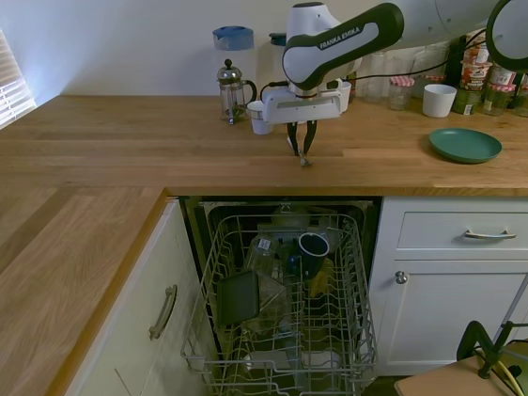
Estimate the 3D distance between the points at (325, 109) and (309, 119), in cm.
4.7
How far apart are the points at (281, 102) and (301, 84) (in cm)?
16.7
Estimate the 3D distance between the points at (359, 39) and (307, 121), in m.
0.346
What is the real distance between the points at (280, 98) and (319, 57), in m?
0.214
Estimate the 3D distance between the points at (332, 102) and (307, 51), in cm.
24.7
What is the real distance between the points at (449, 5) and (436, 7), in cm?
1.9
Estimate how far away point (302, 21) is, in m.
0.753
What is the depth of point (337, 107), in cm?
92.2
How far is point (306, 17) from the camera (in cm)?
74.8
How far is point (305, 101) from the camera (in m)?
0.889
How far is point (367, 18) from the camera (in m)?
0.588
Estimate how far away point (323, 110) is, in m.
0.916
